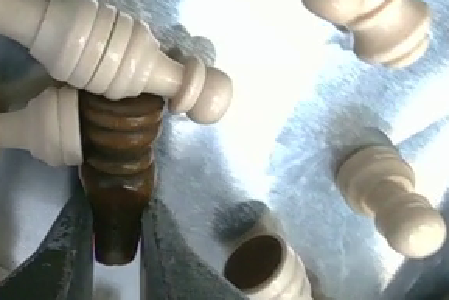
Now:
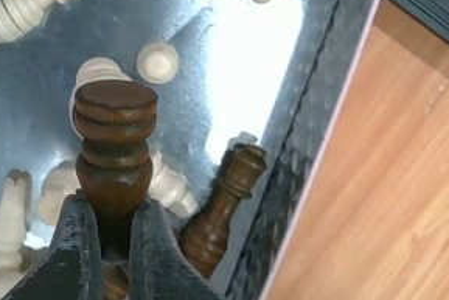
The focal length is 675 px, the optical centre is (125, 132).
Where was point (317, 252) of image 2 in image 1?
out of view
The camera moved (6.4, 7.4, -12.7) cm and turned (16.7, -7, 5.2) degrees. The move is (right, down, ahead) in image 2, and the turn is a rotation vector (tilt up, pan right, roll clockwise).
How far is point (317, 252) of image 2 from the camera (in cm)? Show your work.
Same point in image 1: out of view, so can't triangulate
Depth ≈ 28.0 cm
